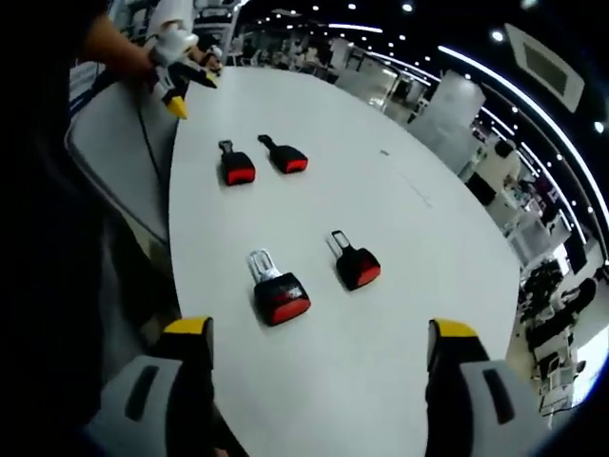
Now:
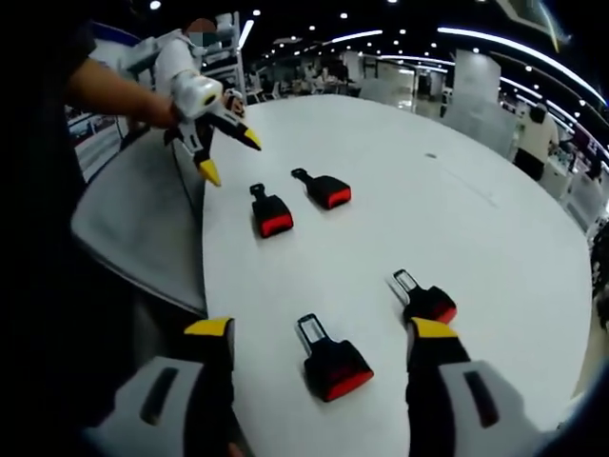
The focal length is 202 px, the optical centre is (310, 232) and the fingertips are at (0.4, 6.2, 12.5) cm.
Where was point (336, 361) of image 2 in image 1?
[281, 289]
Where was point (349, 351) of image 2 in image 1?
[292, 282]
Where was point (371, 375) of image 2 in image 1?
[309, 305]
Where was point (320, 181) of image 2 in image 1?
[282, 149]
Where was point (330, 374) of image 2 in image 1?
[275, 300]
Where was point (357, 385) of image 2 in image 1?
[296, 312]
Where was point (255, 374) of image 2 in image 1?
[209, 297]
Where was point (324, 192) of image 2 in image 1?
[285, 159]
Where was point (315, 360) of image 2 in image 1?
[263, 287]
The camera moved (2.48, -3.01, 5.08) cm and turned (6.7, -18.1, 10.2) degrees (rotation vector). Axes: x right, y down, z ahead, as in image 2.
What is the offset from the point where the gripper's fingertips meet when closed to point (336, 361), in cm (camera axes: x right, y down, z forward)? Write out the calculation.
In image 1: (281, 289)
Lens distortion: too large to triangulate
Depth by eye ≈ 14.1 cm
Right of the camera ≈ 2.1 cm
Down from the camera ≈ 10.6 cm
From the fingertips = (right, down, depth) - fingertips = (2.1, 10.6, 14.1) - (0.4, 6.2, 12.5) = (1.7, 4.4, 1.6) cm
Between the fingers? no
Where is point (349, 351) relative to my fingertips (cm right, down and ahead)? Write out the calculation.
In image 1: (292, 282)
Lens distortion: too large to triangulate
Depth by eye ≈ 14.7 cm
Right of the camera ≈ 3.3 cm
Down from the camera ≈ 10.0 cm
From the fingertips = (right, down, depth) - fingertips = (3.3, 10.0, 14.7) - (0.4, 6.2, 12.5) = (2.9, 3.8, 2.2) cm
Between the fingers? no
